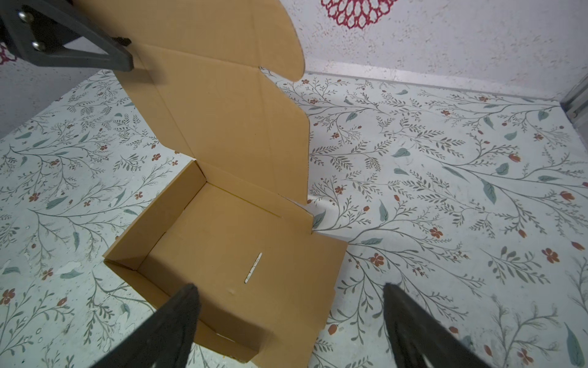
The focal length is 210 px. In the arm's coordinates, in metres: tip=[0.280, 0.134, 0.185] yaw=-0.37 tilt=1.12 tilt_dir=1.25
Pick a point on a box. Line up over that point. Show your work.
Box: at (223, 127)
Where the gripper would land: (308, 329)
Error right in the picture ≈ -0.068 m
Error up in the picture ≈ 0.138 m
Picture right, in the arm's axes = (cos(yaw), sin(yaw)) = (cos(-0.37), sin(-0.37)) = (0.932, -0.362)
Picture up, in the arm's axes = (-sin(yaw), cos(yaw)) = (0.362, 0.932)
Move = error right * picture right + error up * picture up = -0.068 * (0.932, -0.362) + 0.138 * (0.362, 0.932) = (-0.013, 0.153) m
New position = tip + move = (0.280, 0.134) + (-0.013, 0.153) = (0.267, 0.287) m
Length of the move = sqrt((-0.013)^2 + 0.153^2) = 0.154 m
Lined up before the move (within 0.02 m)? 0.154 >= 0.02, so no
